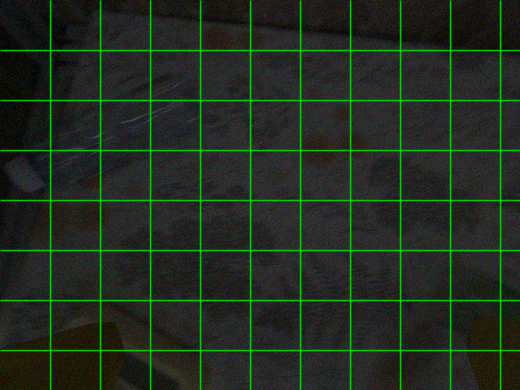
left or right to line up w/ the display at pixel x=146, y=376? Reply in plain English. To grasp the display at pixel x=146, y=376, the jaws have to slide left.
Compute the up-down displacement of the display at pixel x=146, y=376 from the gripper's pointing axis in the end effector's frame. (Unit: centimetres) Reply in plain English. In the eye-in-hand camera, the up/down gap between the gripper's aim and the display at pixel x=146, y=376 is 17.9 cm down.
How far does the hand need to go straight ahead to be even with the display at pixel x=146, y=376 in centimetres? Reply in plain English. Looking down the gripper's axis, the fingertips are behind the display at pixel x=146, y=376 by 12.8 cm.
